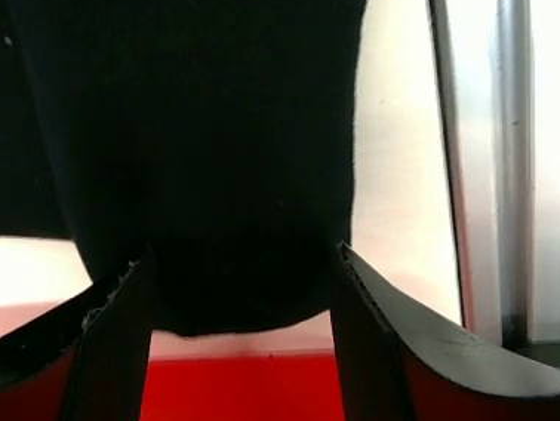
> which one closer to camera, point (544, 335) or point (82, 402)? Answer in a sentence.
From the camera's viewpoint, the closer of point (544, 335) and point (82, 402) is point (82, 402).
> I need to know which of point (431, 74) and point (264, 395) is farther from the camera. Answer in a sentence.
Of the two, point (431, 74) and point (264, 395), the farther is point (264, 395).
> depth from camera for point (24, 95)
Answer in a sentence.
Seen from the camera, point (24, 95) lies at a depth of 15.5 cm.
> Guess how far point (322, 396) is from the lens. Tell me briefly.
The depth at point (322, 396) is 19.8 cm.
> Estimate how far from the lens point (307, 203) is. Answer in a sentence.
The estimated depth of point (307, 203) from the camera is 15.2 cm.
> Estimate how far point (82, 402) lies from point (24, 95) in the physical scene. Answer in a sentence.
A string stretched from point (24, 95) to point (82, 402) would measure 10.4 cm.
